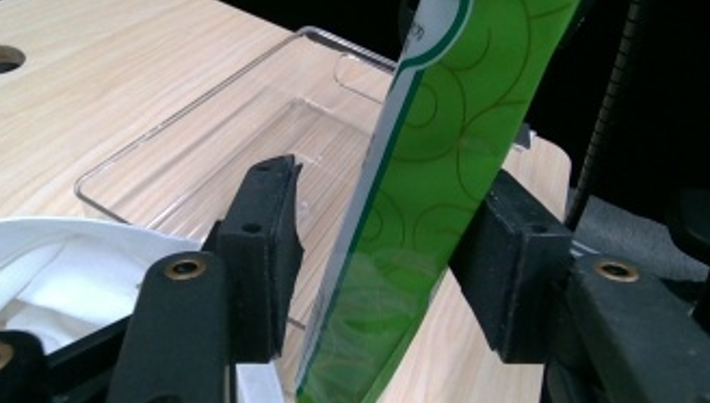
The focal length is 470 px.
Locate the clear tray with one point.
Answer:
[208,133]

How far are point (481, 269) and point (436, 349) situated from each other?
236 mm

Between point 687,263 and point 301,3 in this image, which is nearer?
point 301,3

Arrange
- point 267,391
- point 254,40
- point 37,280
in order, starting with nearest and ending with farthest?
1. point 267,391
2. point 37,280
3. point 254,40

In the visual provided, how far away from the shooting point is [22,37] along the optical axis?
1.419 ft

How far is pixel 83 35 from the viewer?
17.98 inches

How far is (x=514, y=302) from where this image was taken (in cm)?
8.2

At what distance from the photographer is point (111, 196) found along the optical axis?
1.083ft

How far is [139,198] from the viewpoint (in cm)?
33.5

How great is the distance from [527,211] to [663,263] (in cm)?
144.0

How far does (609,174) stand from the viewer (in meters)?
1.228

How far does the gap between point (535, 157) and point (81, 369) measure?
0.478 meters

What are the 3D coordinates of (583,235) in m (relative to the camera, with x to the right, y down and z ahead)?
(0.626, 0.092, 1.304)

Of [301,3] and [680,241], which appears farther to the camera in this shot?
[301,3]

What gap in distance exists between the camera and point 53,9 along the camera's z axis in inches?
18.74

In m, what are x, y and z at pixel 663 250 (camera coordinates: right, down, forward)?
(0.841, 0.133, 1.300)

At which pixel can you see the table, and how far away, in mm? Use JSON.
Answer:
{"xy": [79, 76], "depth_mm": 412}

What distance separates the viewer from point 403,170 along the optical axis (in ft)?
0.293

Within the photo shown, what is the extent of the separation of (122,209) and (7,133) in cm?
12.0
